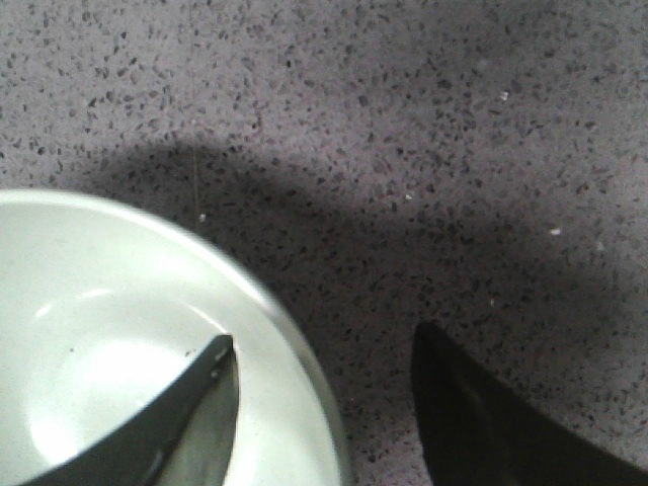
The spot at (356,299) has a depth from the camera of 16 centimeters.
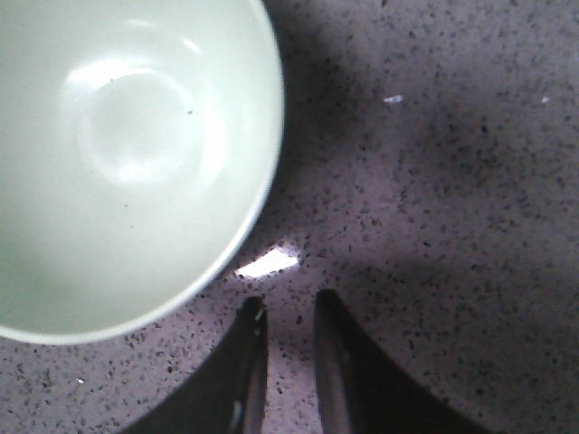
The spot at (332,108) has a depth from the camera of 17 centimeters.
